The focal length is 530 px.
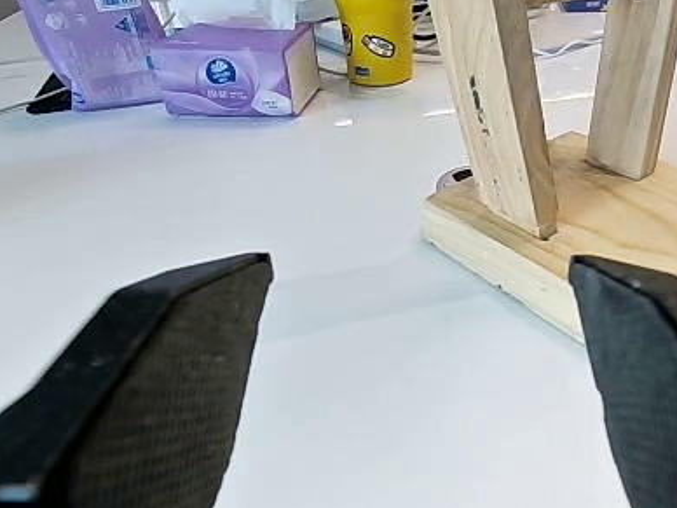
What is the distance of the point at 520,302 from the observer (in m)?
0.248

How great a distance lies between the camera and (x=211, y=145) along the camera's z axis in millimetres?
443

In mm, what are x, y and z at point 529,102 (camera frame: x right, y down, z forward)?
(78, -62, 206)

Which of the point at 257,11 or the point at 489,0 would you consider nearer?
the point at 489,0

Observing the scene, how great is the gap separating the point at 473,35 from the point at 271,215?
0.183 meters

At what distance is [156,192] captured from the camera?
0.385 m

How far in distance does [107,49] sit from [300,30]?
0.568ft

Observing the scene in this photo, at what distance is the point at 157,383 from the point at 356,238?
0.810 feet

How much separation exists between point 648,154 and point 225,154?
302 mm

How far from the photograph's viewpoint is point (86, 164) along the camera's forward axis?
436 mm

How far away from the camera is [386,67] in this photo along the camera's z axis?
519mm

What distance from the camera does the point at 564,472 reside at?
0.178 m

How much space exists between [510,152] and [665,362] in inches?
6.73

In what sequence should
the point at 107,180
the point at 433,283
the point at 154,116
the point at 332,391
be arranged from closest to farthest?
the point at 332,391 → the point at 433,283 → the point at 107,180 → the point at 154,116

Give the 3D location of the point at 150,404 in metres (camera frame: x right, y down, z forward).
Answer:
(-0.021, 0.017, 0.066)

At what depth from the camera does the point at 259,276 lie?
0.096 m

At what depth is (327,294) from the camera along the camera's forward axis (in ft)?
0.897

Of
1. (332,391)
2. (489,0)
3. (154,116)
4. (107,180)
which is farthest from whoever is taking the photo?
(154,116)

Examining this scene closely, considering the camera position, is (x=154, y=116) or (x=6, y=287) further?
(x=154, y=116)

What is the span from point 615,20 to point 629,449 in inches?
10.00

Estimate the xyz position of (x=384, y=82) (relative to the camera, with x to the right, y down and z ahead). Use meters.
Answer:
(0.047, -0.173, 0.527)

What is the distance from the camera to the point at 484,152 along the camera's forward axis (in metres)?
0.233

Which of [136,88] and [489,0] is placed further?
[136,88]
